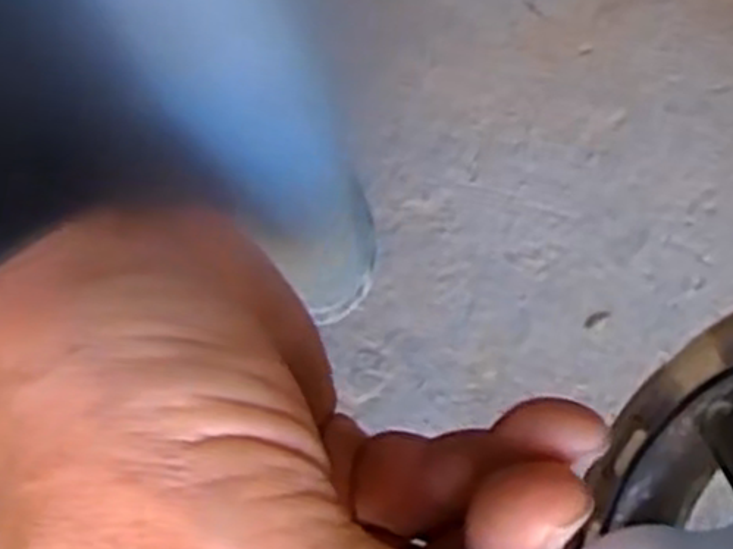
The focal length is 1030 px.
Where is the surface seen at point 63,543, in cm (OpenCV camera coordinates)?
(-4.4, 3.9, 14.9)

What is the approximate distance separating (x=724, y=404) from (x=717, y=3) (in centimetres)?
37.3

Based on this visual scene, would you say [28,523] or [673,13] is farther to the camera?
[673,13]

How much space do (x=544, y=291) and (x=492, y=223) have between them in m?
0.04

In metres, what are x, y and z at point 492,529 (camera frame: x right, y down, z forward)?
(0.019, 0.040, 0.165)

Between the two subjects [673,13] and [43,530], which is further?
[673,13]

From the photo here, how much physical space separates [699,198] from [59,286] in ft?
1.21

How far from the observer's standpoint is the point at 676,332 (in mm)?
442

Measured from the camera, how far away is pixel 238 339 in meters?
0.16

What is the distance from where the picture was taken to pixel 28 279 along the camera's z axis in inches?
6.04

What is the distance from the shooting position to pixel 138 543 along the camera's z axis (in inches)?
5.72

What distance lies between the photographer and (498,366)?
435mm

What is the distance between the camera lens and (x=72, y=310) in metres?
0.15

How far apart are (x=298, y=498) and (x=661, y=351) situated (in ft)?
1.05

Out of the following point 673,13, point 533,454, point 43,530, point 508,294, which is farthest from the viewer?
point 673,13

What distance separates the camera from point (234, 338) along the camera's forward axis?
0.513ft

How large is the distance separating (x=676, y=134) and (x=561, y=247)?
0.256ft

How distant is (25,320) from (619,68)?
38.7cm

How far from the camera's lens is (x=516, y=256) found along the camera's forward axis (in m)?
0.45

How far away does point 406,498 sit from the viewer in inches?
7.41

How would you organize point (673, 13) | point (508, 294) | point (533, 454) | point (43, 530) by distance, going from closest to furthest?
1. point (43, 530)
2. point (533, 454)
3. point (508, 294)
4. point (673, 13)

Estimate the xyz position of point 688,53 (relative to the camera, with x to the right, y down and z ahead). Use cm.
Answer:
(14.8, -10.3, 48.9)
